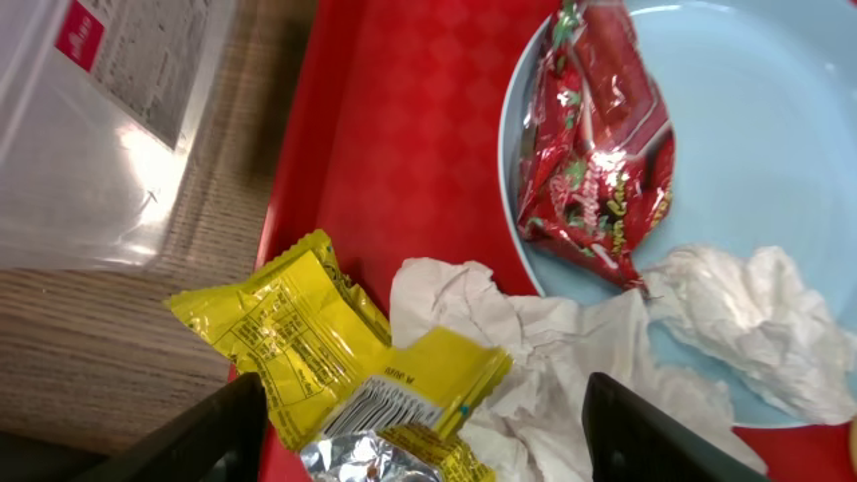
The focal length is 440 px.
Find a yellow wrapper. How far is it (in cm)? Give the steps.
Pixel: (292, 323)
Edge pixels: (292, 449), (380, 313)
Apparent span = √((380 − 292)² + (449 − 313)²) = 162 px
Actual span ≈ 5.0 cm
Depth = focal length × actual span / apparent span = 440 × 5.0 / 162 = 13.6 cm
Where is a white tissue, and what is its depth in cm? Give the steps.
Pixel: (737, 307)
Edge pixels: (732, 367), (799, 273)
Apparent span = √((799 − 732)² + (367 − 273)²) = 115 px
Actual span ≈ 3.7 cm
Depth = focal length × actual span / apparent span = 440 × 3.7 / 115 = 14.2 cm
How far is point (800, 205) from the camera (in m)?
0.183
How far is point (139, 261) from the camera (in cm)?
15.3
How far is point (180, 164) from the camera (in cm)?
15.6
